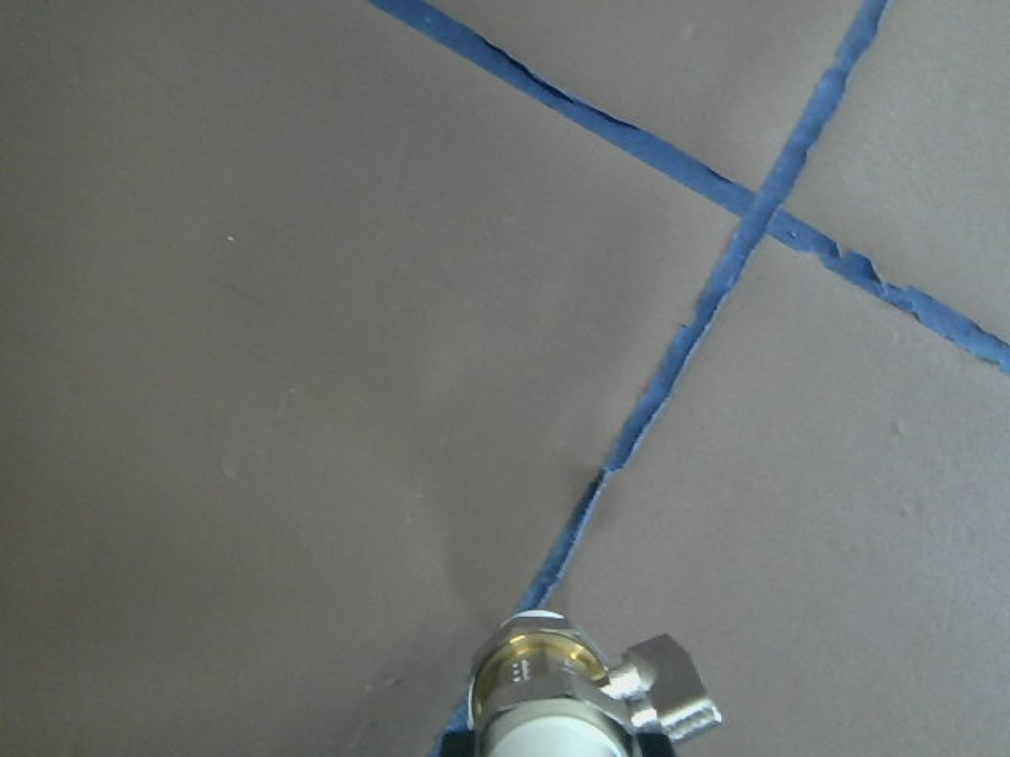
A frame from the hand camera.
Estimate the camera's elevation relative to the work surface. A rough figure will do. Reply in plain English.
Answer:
The camera is at 26 cm.
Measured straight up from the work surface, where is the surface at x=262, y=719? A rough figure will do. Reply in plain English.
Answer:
It's 0 cm up.
